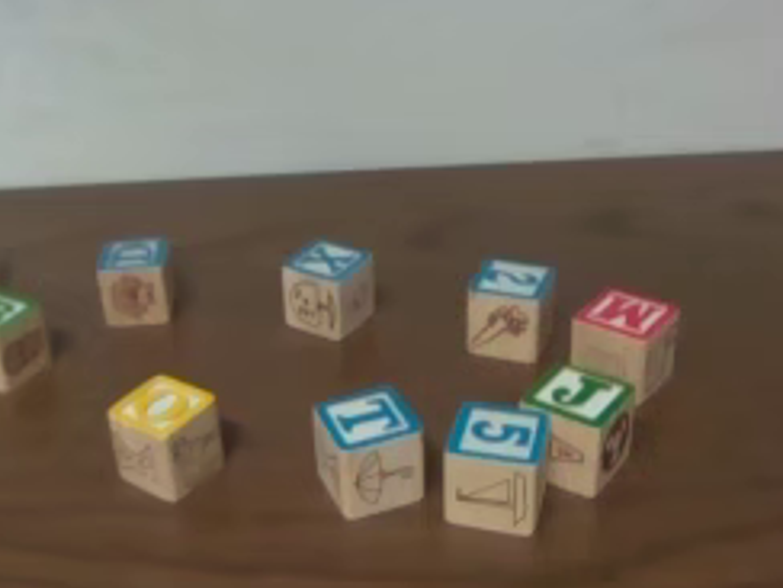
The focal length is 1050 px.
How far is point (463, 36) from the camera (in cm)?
57.8
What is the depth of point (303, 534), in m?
0.36
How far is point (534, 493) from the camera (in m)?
0.34
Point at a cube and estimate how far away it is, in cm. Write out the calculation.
Pixel: (495, 448)
Endpoints: (484, 529), (504, 405)
Apparent size = √((504 - 484)² + (529 - 405)²) = 126 px
Real size ≈ 4.2 cm
Depth = focal length × real size / apparent size = 1050 × 4.2 / 126 = 35.0 cm
